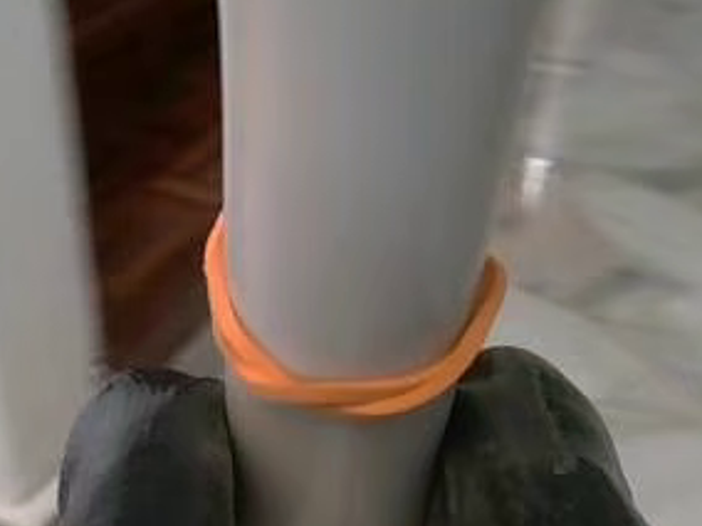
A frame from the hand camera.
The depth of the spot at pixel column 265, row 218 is 7.0 cm.
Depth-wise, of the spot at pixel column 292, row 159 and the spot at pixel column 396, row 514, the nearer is the spot at pixel column 292, row 159.
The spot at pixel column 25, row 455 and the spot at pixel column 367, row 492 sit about 88.4 cm from each other.
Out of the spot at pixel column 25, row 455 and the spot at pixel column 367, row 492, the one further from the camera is the spot at pixel column 25, row 455.
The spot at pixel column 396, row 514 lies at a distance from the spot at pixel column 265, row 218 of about 3.3 cm.
